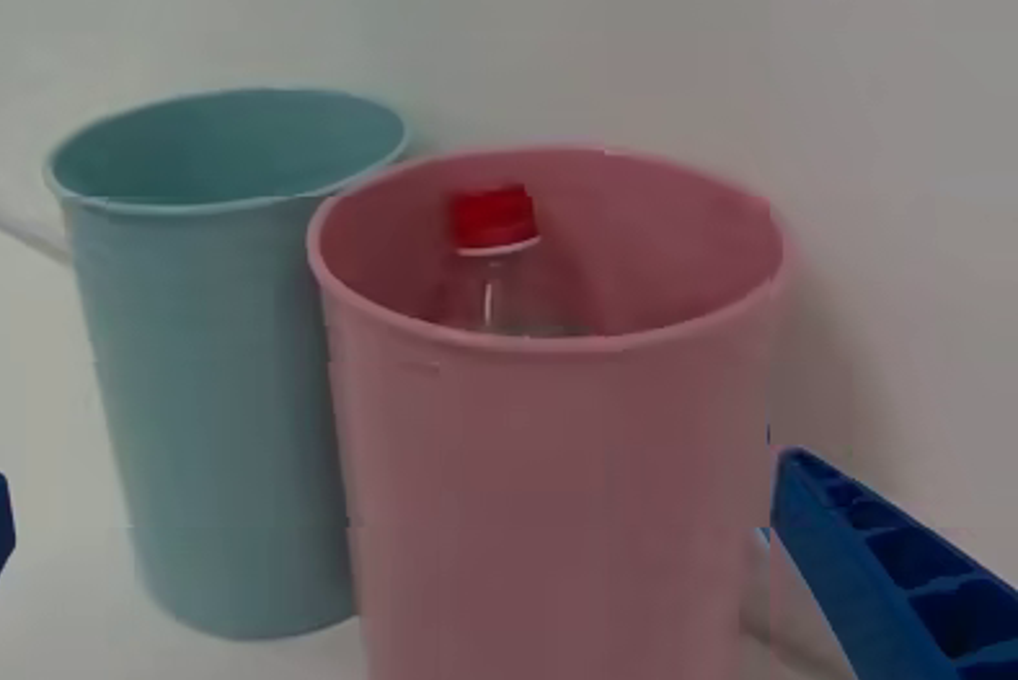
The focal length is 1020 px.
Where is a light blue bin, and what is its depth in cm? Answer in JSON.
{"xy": [202, 308], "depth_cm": 40.3}
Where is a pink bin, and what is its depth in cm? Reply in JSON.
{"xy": [551, 595], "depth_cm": 32.2}
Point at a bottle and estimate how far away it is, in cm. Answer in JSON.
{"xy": [499, 267], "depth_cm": 41.6}
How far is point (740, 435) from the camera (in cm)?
32.0
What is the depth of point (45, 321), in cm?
78.5
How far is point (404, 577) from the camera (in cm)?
35.0
